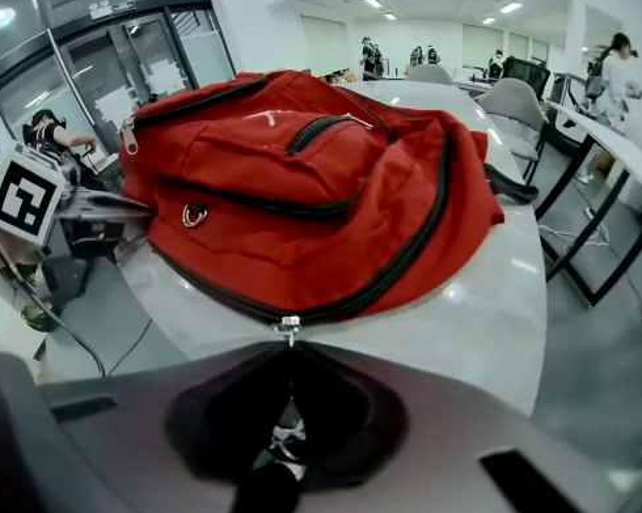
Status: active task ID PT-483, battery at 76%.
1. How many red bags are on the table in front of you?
There is one red bag on the table.
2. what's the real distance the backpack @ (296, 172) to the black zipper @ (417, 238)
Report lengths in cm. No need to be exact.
10
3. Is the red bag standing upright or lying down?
The red bag is lying down on the table.
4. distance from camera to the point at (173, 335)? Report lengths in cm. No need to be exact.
12
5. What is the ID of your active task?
My active task ID is PT-483.
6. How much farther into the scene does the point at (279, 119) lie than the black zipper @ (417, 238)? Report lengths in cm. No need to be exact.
4
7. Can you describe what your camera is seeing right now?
A red bag with black zippers lies on a glossy white table in front of my gripper, with chairs, desks and several people in the room behind it.
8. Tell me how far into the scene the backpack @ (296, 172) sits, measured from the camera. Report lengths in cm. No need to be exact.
14
